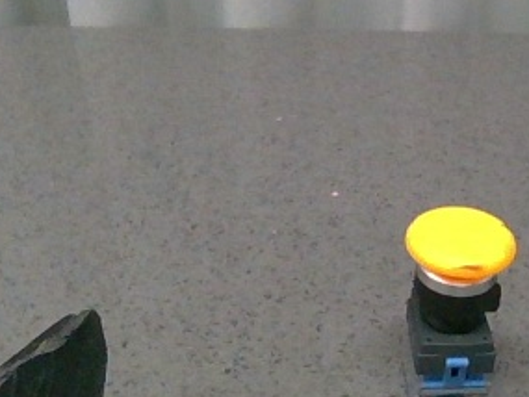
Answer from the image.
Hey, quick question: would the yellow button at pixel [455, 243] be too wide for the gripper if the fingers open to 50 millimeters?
No.
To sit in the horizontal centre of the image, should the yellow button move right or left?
left
